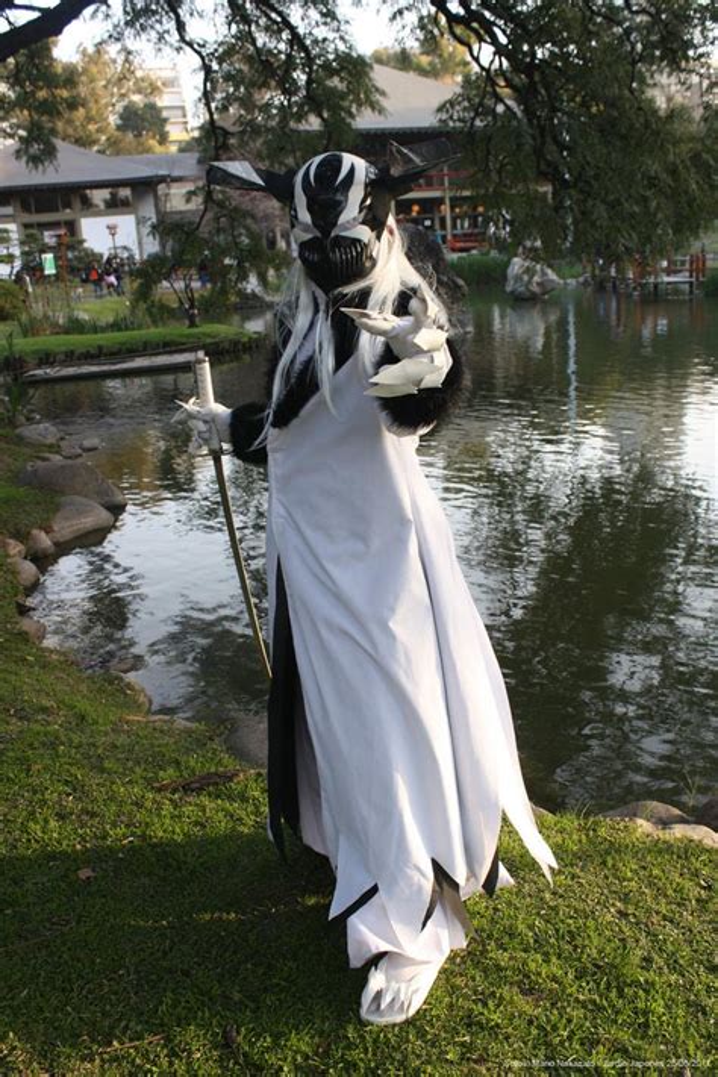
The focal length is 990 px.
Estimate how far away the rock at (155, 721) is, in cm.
492.2
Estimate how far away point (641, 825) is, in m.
3.64
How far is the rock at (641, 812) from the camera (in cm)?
399.3
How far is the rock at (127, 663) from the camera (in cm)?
632.4
